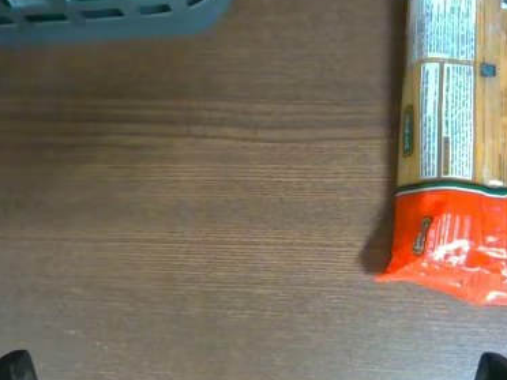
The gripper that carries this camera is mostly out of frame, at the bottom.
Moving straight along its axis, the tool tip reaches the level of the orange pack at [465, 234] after 158 millimeters.
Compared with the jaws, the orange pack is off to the right.
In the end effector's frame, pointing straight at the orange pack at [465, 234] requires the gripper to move down.
